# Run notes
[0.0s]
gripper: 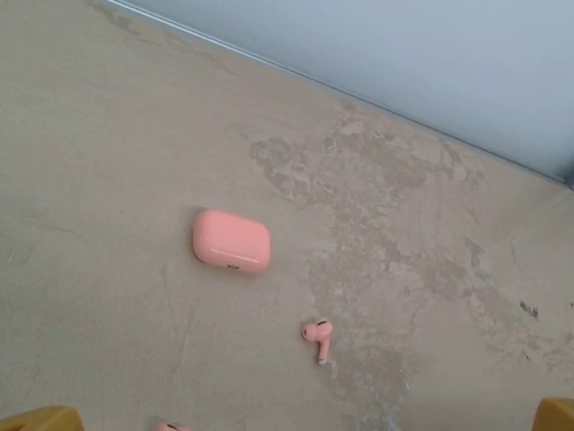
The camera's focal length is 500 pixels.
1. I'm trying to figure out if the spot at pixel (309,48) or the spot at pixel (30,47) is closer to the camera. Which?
It looks like the spot at pixel (30,47) is nearer.
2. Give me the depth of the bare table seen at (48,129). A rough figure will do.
About 37 cm from the camera.
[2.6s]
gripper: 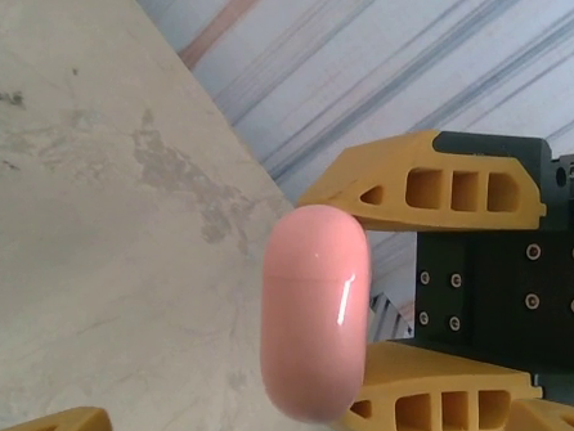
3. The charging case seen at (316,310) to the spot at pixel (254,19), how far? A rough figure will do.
Close to 71 cm.
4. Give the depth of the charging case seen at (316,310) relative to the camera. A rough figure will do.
9 cm or so.
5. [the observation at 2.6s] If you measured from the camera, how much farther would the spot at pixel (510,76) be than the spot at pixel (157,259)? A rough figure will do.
Estimated 20 cm.
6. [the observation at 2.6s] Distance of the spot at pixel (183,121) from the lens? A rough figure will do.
I'd say 62 cm.
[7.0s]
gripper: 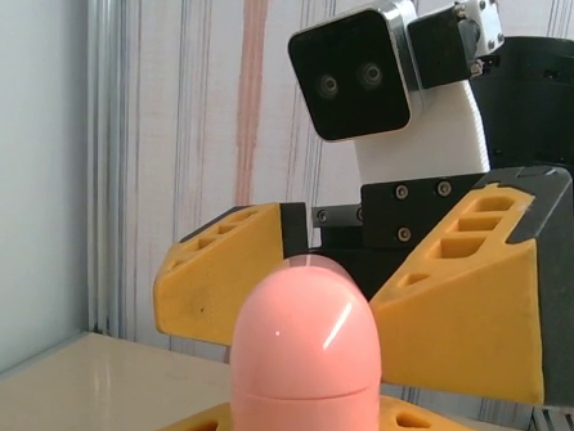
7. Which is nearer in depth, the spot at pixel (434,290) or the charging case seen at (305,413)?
The charging case seen at (305,413), it seems.
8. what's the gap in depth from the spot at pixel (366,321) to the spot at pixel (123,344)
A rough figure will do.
By about 75 cm.
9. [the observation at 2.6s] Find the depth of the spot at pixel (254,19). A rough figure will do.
73 cm.
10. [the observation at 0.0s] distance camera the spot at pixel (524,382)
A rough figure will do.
Roughly 47 cm from the viewpoint.
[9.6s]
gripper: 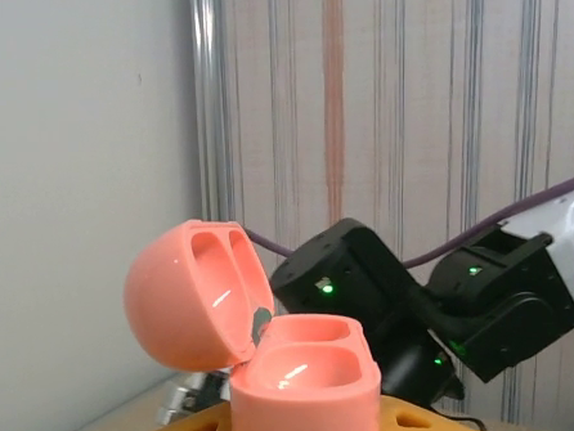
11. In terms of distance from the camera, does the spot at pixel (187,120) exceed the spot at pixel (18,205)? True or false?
true
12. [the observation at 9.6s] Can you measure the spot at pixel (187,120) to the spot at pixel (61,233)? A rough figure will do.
Close to 35 cm.
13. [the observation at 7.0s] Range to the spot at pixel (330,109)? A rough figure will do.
That's 19 cm.
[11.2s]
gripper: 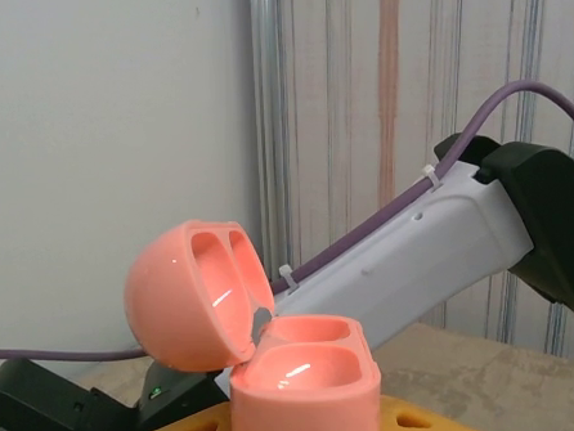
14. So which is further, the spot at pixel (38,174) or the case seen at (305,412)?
The spot at pixel (38,174), by depth.
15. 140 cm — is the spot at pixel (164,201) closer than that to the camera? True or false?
true
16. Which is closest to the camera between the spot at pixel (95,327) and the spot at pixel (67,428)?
The spot at pixel (67,428), it seems.
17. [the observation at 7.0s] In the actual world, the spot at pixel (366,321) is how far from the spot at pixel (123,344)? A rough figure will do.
Just about 82 cm.
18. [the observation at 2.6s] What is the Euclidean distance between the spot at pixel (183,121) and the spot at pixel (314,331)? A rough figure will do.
Looks like 57 cm.
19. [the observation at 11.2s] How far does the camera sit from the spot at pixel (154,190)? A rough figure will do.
Depth: 89 cm.
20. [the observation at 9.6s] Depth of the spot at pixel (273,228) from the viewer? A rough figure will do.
94 cm, roughly.
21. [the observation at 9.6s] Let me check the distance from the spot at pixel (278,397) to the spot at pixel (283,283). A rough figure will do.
Around 22 cm.
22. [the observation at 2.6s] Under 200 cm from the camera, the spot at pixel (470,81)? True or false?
true
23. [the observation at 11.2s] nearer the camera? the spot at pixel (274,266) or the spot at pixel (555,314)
The spot at pixel (555,314), by the look of it.
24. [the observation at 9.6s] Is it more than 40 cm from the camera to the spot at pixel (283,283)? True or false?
false
